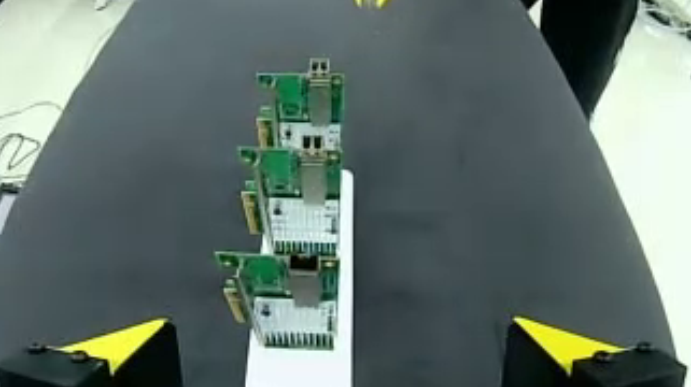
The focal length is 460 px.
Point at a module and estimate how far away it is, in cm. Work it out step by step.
Location: (285, 295)
Edge pixels: (226, 297), (336, 303)
Size in the image = √((336 − 226)² + (303 − 297)²) = 110 px
Real size ≈ 6.3 cm
Depth = focal length × real size ÷ size in the image = 460 × 6.3 ÷ 110 = 26.3 cm
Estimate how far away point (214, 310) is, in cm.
35.2
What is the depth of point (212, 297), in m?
0.360
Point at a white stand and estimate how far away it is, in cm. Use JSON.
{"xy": [285, 375], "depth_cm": 31.6}
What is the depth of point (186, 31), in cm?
62.9
